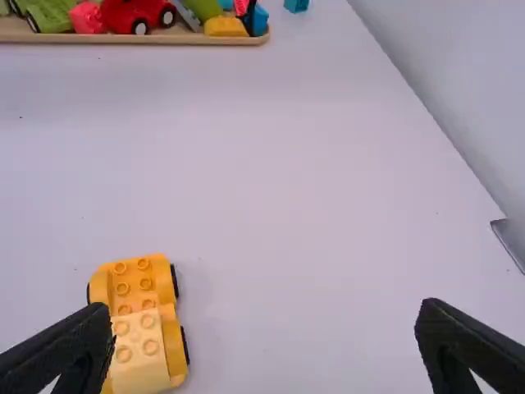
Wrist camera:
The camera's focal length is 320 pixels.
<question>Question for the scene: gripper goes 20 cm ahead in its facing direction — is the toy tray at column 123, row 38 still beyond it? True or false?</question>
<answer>true</answer>
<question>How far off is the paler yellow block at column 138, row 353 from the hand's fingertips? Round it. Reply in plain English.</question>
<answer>Distance from the fingertips to the paler yellow block at column 138, row 353: 14 cm.</answer>
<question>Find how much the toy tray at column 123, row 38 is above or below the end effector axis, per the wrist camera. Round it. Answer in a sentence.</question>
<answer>The gripper's vertical error to the toy tray at column 123, row 38, expressed in its own frame, is 8 cm up.</answer>
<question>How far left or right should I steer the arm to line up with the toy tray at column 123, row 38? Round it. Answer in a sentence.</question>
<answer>The side-to-side move that centers the gripper on the toy tray at column 123, row 38 is 18 cm to the left.</answer>
